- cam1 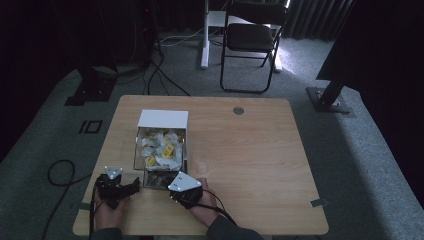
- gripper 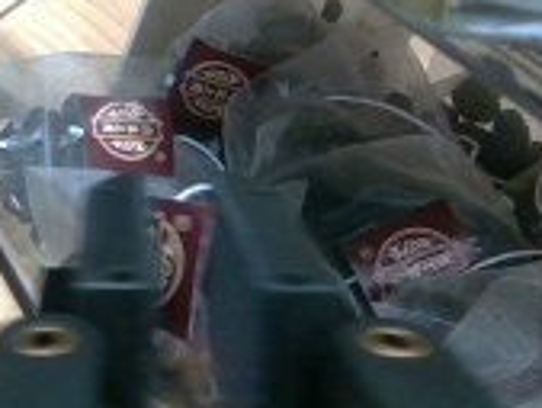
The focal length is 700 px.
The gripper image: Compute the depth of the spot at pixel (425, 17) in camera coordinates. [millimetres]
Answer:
85 mm
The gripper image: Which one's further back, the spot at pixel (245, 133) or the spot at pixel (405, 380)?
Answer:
The spot at pixel (245, 133)
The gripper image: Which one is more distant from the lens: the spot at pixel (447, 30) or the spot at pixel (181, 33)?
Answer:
The spot at pixel (181, 33)
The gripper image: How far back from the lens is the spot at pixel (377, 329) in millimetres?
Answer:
79 mm
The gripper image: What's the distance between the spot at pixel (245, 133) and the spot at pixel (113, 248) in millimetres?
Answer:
65 mm
